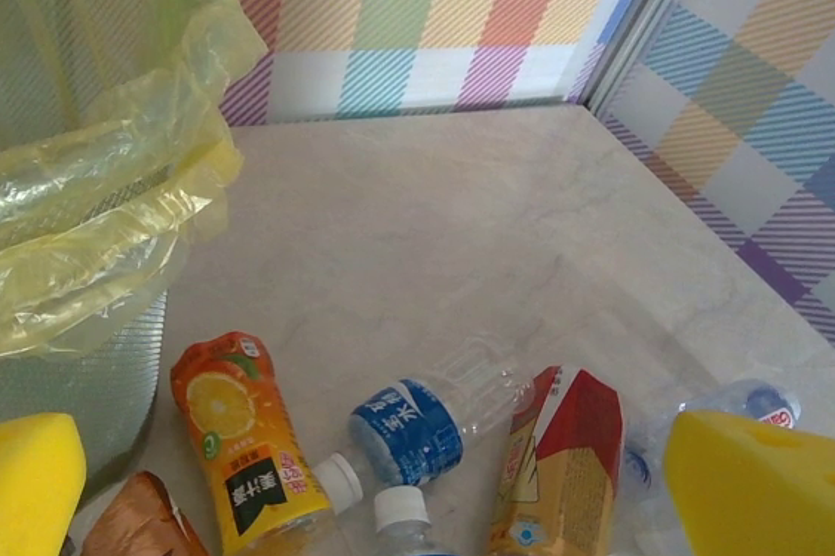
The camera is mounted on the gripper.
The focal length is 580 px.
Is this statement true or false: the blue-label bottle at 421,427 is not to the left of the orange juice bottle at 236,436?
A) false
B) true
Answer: B
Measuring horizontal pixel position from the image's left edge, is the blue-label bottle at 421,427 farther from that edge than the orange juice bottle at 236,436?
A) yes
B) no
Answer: A
